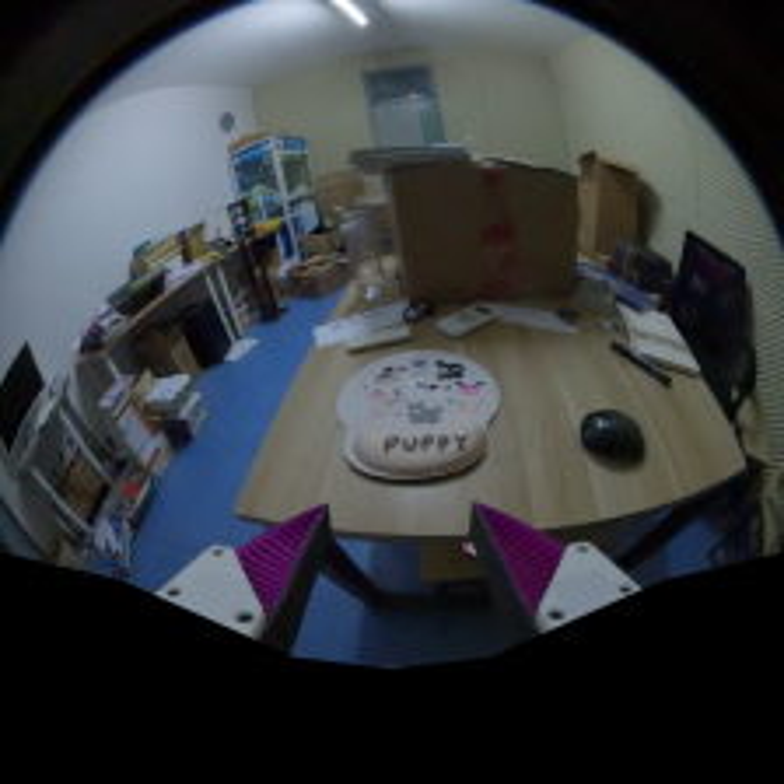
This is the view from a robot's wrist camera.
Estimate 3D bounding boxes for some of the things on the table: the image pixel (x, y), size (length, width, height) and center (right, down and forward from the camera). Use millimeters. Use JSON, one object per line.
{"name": "black computer mouse", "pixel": [614, 435], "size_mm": [99, 48, 36], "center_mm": [282, 55, 305]}

